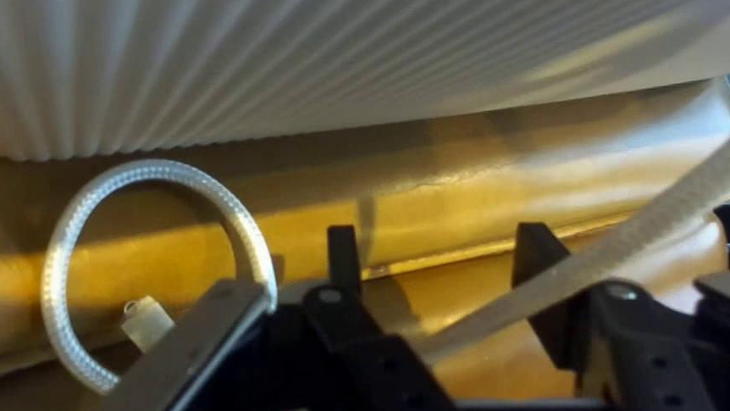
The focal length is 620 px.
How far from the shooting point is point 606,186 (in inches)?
11.12

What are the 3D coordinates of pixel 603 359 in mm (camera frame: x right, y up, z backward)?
(38, -25, -103)

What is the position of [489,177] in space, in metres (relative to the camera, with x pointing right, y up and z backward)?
(0.050, 0.011, -0.255)

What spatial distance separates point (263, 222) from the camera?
21.2 centimetres

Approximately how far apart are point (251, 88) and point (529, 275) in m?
0.082

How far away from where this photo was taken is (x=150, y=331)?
0.181 m

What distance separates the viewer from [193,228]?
0.197m

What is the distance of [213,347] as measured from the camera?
10.6 cm

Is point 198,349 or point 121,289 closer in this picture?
point 198,349

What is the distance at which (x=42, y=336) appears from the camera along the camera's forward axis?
0.172 m

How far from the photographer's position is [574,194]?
27.4 cm

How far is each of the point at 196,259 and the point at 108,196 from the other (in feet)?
0.109

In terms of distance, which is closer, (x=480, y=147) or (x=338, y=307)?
(x=338, y=307)

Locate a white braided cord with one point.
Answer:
[681,202]

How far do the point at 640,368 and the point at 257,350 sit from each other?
0.207 feet

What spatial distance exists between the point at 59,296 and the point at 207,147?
6.7 cm

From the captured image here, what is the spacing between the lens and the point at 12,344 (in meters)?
0.166
